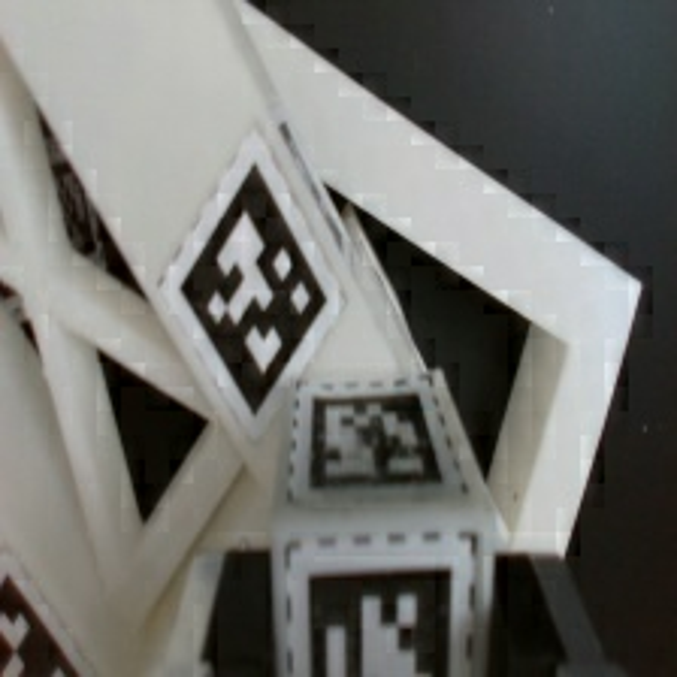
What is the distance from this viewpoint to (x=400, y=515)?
0.217 feet

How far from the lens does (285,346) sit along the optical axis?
0.302 feet

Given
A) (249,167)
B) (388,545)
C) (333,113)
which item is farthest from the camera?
(333,113)

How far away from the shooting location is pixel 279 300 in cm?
9.1

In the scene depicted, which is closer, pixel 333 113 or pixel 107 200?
pixel 107 200

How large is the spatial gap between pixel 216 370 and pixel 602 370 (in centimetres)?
14.0

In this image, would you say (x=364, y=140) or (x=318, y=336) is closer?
(x=318, y=336)

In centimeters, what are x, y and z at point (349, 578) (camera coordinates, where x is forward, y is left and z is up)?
(6.7, -0.1, -1.9)

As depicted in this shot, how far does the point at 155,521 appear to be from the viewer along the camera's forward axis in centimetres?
10.9

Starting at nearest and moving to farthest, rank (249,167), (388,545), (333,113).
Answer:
(388,545)
(249,167)
(333,113)

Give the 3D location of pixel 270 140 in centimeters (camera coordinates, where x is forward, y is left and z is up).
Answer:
(8.7, 1.3, 2.0)

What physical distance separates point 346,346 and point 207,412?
0.107ft

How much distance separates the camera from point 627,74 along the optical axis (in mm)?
185

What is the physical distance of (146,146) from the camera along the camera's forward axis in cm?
8.5

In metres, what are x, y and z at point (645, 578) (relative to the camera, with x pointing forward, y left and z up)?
(0.216, -0.136, -0.062)

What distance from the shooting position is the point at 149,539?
0.358ft

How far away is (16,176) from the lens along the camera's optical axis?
0.307 ft

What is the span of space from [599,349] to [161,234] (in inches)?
5.84

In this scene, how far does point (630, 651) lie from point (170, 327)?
0.226m

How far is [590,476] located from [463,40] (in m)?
0.118

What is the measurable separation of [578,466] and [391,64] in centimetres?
10.8

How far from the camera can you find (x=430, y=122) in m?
0.184

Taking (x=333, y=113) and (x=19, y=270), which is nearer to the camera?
(x=19, y=270)
